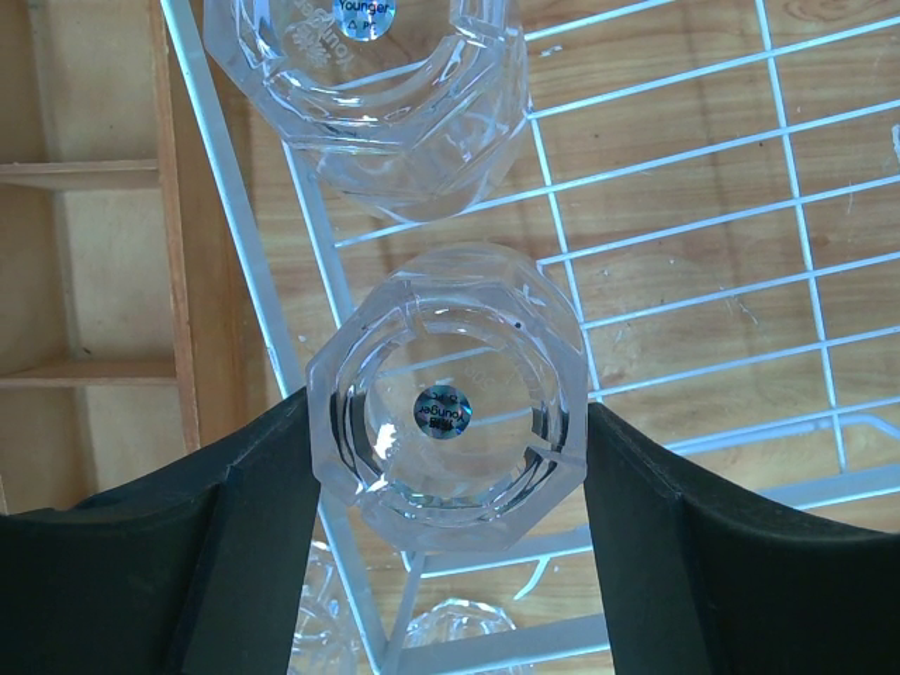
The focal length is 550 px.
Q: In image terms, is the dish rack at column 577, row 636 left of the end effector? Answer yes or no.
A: No.
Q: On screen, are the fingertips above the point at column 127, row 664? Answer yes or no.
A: Yes.
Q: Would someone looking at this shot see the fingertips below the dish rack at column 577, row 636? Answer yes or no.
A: No.
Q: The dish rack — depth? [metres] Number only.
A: 0.157
